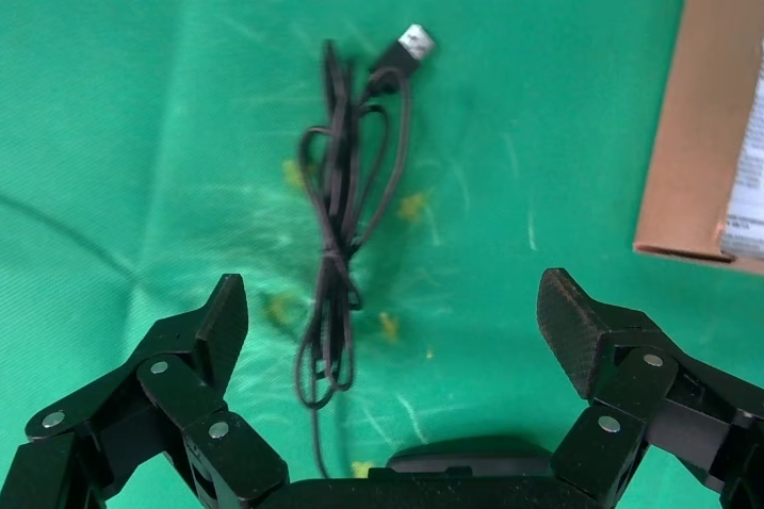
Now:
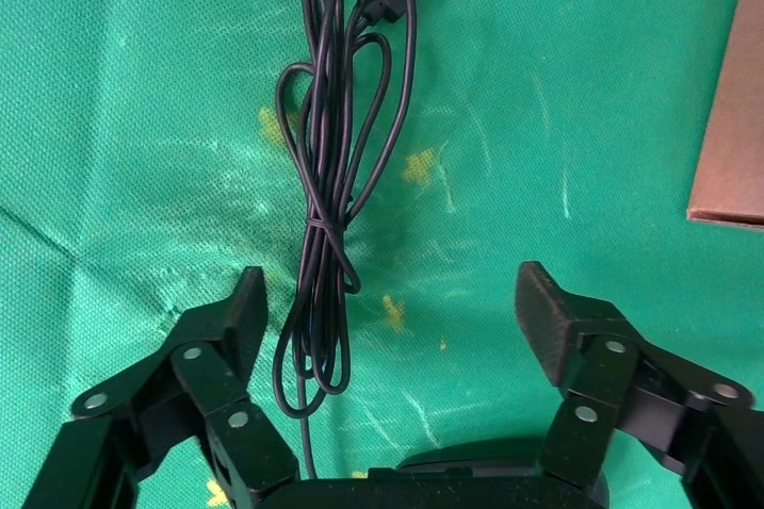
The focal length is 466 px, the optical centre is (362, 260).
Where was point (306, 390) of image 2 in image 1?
[316, 389]
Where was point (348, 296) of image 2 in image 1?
[353, 313]
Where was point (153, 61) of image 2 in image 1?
[203, 124]
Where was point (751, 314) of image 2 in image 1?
[692, 332]
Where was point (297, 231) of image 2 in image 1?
[313, 259]
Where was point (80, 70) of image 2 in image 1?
[147, 132]
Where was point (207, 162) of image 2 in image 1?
[241, 202]
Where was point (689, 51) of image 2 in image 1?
[631, 116]
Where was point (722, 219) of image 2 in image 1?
[661, 252]
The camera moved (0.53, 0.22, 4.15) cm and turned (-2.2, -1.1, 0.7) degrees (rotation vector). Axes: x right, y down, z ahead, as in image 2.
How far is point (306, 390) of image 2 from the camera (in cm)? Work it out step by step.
In image 1: (316, 389)
Lens distortion: small
Corrected for the turn = (316, 389) rotated by (2.2, 1.1, -0.7) degrees = (327, 370)
Parallax in x = 327 − 306 = 21 px
Pixels from centre = 327 − 362 = -35 px
Depth = (focal length × move right − pixels from centre × move ahead) / parallax = (466 × 0.53 − (-35) × 4.15) / 21 = (246.98 − (-145.25)) / 21 = 392.23 / 21 = 18.7 cm
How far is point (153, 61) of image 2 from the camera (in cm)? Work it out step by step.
In image 1: (203, 124)
Lens distortion: small
Corrected for the turn = (203, 124) rotated by (2.2, 1.1, -0.7) degrees = (209, 107)
Parallax in x = 209 − 153 = 56 px
Pixels from centre = 209 − 362 = -153 px
Depth = (focal length × move right − pixels from centre × move ahead) / parallax = (466 × 0.53 − (-153) × 4.15) / 56 = (246.98 − (-634.95)) / 56 = 881.93 / 56 = 15.7 cm
